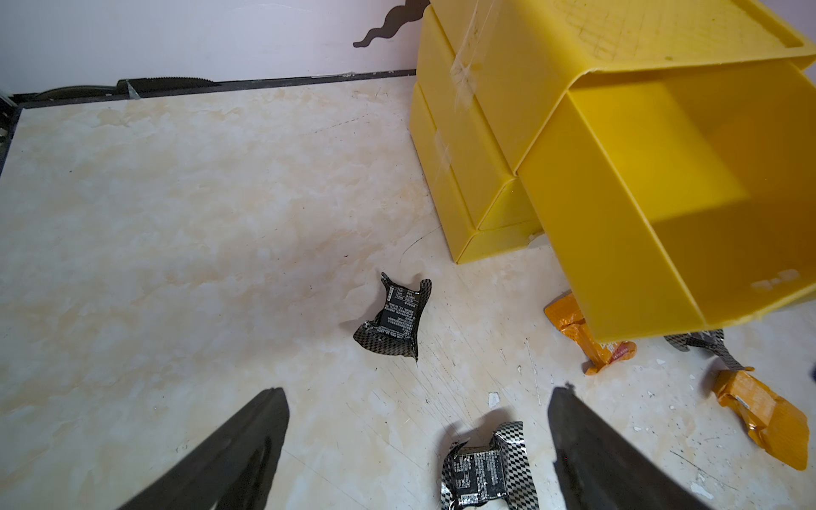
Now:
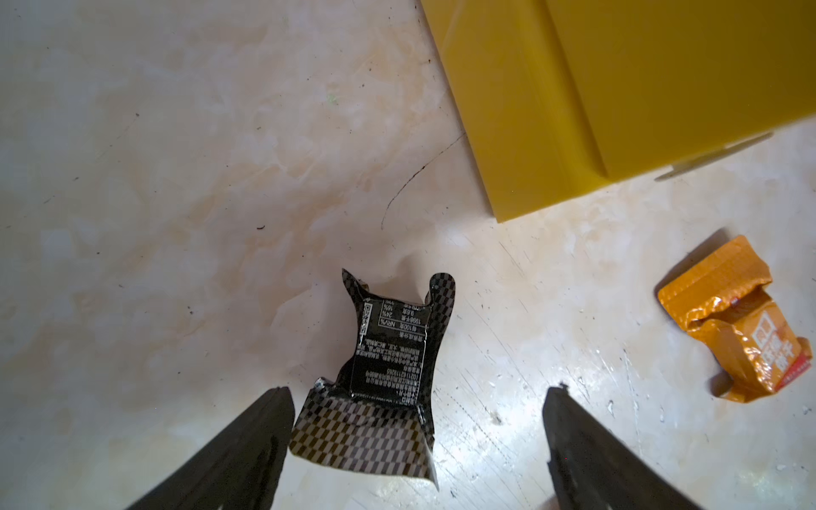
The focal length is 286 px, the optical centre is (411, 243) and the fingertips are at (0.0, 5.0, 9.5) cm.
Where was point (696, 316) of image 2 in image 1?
[565, 322]
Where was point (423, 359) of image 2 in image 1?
[415, 316]
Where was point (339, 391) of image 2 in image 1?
[375, 324]
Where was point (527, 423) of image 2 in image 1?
[469, 369]
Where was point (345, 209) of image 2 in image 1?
[383, 252]
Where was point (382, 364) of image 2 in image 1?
[396, 315]
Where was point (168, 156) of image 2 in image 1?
[312, 224]
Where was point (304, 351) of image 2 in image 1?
[359, 313]
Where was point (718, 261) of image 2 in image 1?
[577, 295]
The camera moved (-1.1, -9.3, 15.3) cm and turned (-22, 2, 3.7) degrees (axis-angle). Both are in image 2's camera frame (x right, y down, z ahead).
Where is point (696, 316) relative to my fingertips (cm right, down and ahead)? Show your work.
In image 1: (565, 322)
Lens distortion: small
Without the rotation = (565, 322) rotated by (22, -2, -3.7) degrees = (550, 200)
Disparity in x = 550 − 696 = -146 px
Pixels from centre = 550 − 411 = 139 px
Depth = (focal length × move right − pixels from centre × move ahead) / disparity = (286 × (-1.1) − 139 × 15.3) / (-146) = (-314.6 − 2126.7) / (-146) = -2441.3 / (-146) = 16.7 cm
Right of the camera ≈ 16.7 cm
Down from the camera ≈ 4.0 cm
From the fingertips = (right, down, depth) − fingertips = (16.7, 4.0, 16.7) − (0.0, 5.0, 9.5) = (16.7, -1.0, 7.2) cm
Between the fingers? no
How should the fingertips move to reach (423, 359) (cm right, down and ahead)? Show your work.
In image 1: (415, 316)
Lens distortion: small
Without the rotation = (415, 316) rotated by (22, -2, -3.7) degrees = (406, 204)
Disparity in y = 204 − 359 = -155 px
Pixels from centre = 204 − 243 = -39 px
Depth = (focal length × move down − pixels from centre × move ahead) / disparity = (286 × (-9.3) − (-39) × 15.3) / (-155) = (-2659.8 − (-596.7)) / (-155) = -2063.1 / (-155) = 13.3 cm
Right of the camera ≈ 0.6 cm
Down from the camera ≈ 5.1 cm
From the fingertips = (right, down, depth) − fingertips = (0.6, 5.1, 13.3) − (0.0, 5.0, 9.5) = (0.6, 0.1, 3.8) cm
Between the fingers? no
